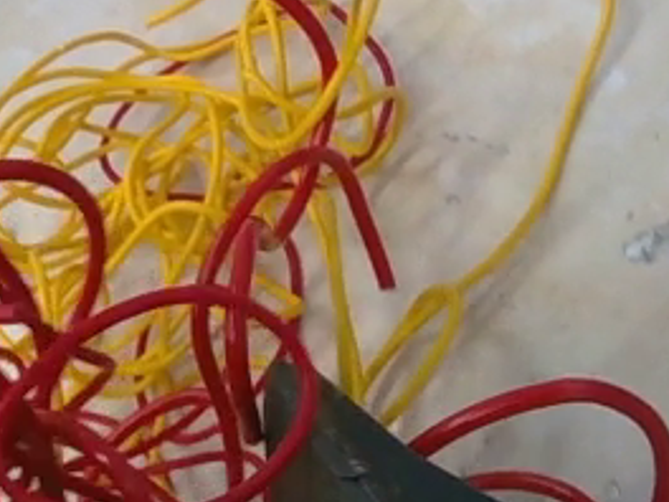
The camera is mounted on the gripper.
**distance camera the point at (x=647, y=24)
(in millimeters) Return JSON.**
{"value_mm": 198}

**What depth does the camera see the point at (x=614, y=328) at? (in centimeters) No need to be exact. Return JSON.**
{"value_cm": 18}

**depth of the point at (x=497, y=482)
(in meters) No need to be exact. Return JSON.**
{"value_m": 0.17}

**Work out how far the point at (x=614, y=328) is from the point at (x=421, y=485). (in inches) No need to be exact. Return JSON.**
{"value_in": 3}

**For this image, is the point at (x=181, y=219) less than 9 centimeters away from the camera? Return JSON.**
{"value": false}

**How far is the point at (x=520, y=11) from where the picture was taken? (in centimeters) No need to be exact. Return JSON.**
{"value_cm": 21}

